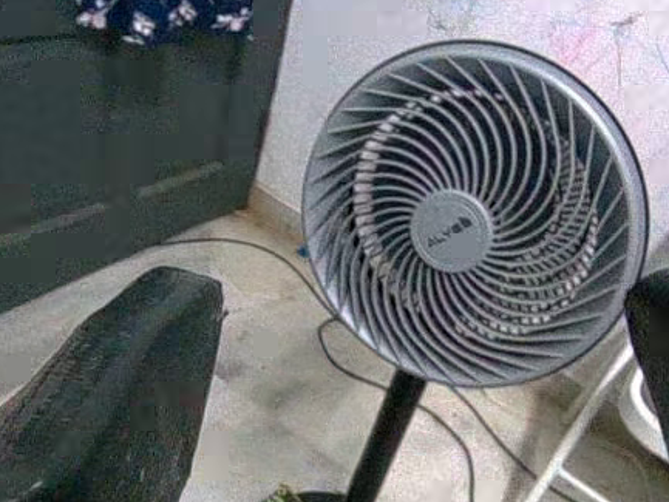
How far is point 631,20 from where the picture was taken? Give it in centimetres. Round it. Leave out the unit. 98
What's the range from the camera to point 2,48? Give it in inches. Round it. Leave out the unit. 35
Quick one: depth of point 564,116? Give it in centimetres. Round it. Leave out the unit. 40
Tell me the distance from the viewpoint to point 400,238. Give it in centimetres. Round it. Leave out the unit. 48
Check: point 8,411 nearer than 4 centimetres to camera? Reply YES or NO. NO
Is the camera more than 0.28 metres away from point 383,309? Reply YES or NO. YES
